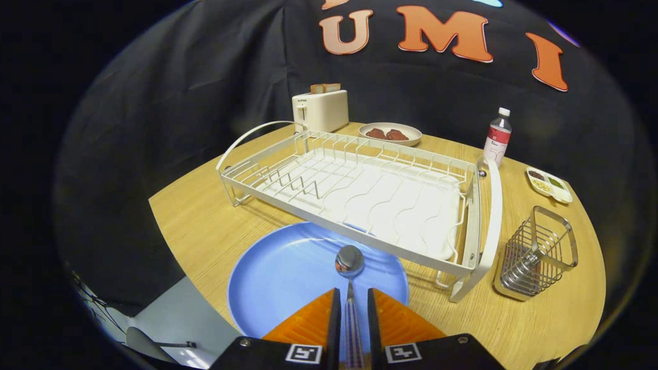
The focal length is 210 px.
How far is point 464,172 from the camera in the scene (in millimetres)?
391

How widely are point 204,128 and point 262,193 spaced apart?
0.817m

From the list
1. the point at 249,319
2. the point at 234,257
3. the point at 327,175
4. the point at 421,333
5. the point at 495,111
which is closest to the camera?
the point at 421,333

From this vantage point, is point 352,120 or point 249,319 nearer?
point 249,319

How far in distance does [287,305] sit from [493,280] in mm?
241

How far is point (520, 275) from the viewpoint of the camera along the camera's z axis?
0.387 ft

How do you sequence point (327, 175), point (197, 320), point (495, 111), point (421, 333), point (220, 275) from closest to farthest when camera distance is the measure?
point (421, 333), point (220, 275), point (327, 175), point (495, 111), point (197, 320)

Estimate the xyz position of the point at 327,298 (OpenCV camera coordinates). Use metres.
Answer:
(-0.003, 0.088, 0.121)

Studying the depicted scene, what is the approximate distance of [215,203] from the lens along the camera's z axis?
0.382m

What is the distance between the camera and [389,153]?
0.495 m

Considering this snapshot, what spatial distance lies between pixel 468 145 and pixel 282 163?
0.563m

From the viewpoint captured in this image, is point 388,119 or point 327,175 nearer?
point 327,175

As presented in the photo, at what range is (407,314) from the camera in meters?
0.091

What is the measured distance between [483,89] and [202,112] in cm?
112.3

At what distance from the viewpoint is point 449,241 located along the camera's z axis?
223mm

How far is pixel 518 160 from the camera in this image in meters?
0.485

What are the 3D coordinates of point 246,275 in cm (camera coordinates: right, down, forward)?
(-10.0, 11.6, 20.5)

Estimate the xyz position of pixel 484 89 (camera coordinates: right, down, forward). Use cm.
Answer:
(48.8, -38.7, 46.6)

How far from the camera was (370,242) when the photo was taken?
191 millimetres

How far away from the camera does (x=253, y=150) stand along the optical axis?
61.1 centimetres

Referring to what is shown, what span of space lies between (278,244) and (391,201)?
0.185 m

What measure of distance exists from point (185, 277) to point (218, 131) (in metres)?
0.921

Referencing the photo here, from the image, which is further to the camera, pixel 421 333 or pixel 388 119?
pixel 388 119
